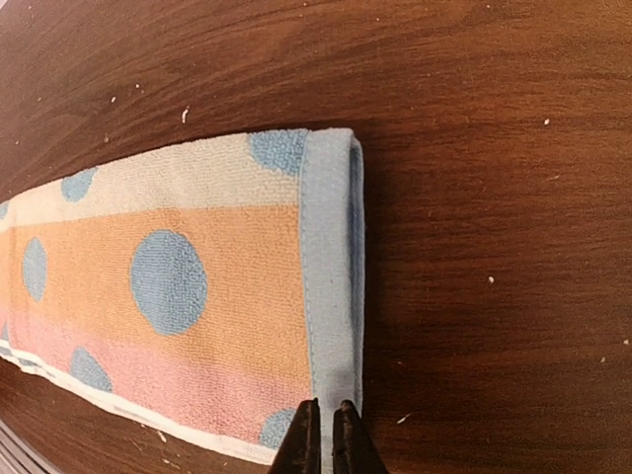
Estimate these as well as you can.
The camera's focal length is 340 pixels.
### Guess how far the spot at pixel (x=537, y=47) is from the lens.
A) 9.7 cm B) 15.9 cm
A)

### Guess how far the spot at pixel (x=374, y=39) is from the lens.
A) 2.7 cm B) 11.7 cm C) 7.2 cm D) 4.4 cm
B)

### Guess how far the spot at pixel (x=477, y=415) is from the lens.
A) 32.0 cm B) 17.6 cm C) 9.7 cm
C)

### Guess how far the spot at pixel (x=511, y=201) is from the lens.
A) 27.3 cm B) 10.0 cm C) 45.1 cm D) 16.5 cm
B)

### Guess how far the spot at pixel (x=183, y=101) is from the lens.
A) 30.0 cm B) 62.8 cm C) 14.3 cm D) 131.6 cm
C)

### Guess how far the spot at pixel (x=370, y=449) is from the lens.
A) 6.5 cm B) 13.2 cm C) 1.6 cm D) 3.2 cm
A)

